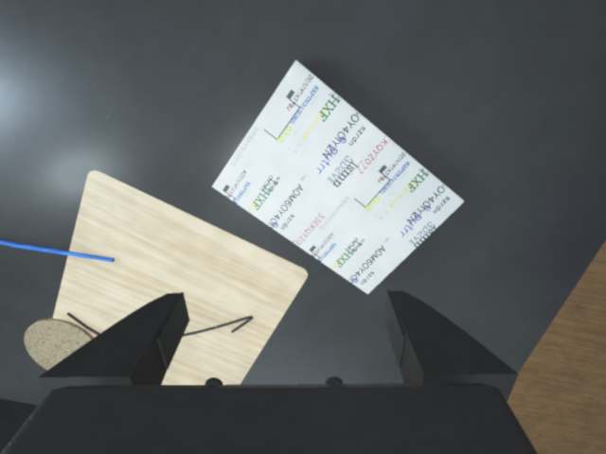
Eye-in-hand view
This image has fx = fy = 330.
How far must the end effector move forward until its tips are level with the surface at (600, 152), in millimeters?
201 millimeters

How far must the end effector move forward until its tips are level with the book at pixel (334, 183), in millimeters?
188 millimeters

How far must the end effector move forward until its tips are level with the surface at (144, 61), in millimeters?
223 millimeters

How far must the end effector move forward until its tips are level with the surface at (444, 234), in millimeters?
201 millimeters

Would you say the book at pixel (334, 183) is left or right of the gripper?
right

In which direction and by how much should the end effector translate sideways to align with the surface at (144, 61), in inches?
left by 5.5 inches

